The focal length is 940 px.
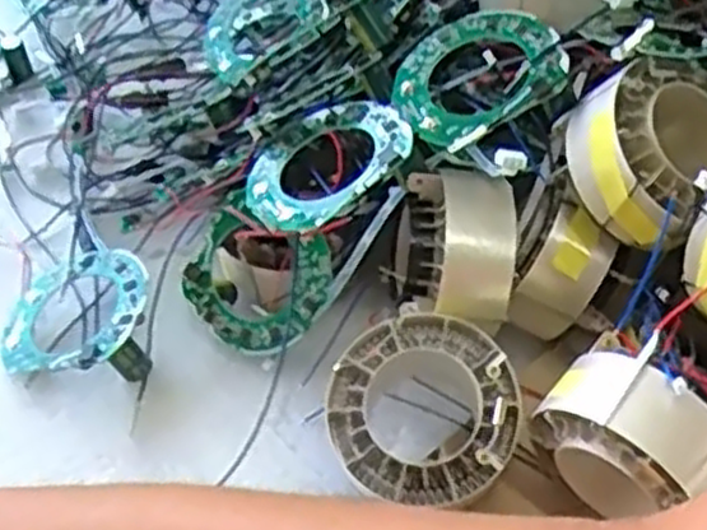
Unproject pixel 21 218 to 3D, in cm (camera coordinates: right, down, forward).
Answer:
(-15.7, -2.2, 45.3)

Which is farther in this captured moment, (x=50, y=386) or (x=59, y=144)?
(x=59, y=144)

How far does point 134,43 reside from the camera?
21.81 inches

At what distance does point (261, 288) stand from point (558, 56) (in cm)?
15.4

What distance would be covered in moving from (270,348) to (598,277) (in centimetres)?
13.2

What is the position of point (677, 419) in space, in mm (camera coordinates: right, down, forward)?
(99, 47, 285)

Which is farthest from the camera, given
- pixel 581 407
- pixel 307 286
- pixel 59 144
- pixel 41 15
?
pixel 41 15

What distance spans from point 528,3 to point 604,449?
18.6cm

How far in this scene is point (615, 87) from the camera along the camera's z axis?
32.1 centimetres

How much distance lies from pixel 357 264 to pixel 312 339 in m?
0.036

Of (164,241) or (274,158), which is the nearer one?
(274,158)

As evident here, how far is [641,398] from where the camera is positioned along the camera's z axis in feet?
0.947

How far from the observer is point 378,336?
0.333m

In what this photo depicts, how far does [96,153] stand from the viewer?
0.448m

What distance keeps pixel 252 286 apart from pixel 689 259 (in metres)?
0.181

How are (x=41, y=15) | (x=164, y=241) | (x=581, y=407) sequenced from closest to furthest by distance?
(x=581, y=407), (x=164, y=241), (x=41, y=15)

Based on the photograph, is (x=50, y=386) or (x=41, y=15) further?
(x=41, y=15)

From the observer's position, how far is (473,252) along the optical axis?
33.7cm

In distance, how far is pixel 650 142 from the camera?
319mm

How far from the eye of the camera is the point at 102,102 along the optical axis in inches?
18.53

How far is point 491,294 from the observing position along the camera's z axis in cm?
34.5

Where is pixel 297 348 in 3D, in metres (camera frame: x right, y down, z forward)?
(-0.022, 0.033, 0.380)

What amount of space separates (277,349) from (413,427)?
2.49 inches
